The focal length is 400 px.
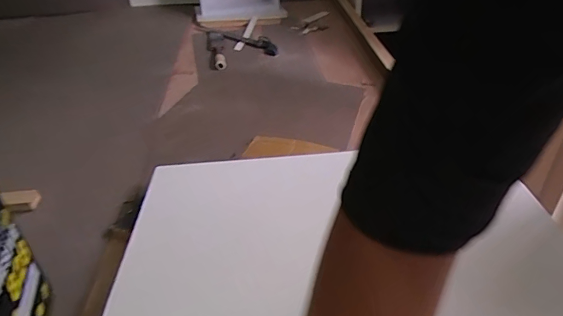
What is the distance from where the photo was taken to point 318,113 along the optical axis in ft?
3.081

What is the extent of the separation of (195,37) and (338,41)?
0.479m

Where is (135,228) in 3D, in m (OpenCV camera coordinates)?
(-0.212, 0.103, 0.602)

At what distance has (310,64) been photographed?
46.33 inches

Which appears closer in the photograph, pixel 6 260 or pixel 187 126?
pixel 6 260

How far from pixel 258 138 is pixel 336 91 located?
275mm

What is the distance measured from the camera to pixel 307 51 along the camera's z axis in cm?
122.4

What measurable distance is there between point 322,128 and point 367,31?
62.9 cm

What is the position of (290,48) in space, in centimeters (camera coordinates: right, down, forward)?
(2.8, -33.6, 121.1)

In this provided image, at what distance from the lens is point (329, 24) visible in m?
1.391

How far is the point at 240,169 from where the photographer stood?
2.316ft

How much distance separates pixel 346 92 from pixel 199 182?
47.4 centimetres

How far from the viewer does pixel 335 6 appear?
1.491 meters

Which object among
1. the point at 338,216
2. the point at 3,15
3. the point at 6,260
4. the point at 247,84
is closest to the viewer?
the point at 338,216

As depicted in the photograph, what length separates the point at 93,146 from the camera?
1.230 meters

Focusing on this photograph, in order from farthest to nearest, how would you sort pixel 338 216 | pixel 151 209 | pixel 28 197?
pixel 28 197 > pixel 151 209 > pixel 338 216

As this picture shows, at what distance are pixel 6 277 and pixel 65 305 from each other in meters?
0.129

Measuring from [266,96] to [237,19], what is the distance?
0.587 metres

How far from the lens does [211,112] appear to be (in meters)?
0.932

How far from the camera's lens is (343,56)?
123.5 centimetres

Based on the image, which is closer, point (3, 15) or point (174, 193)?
point (174, 193)

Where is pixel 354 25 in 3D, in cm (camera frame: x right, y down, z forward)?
(26.4, -47.7, 139.9)

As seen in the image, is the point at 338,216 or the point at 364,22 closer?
the point at 338,216
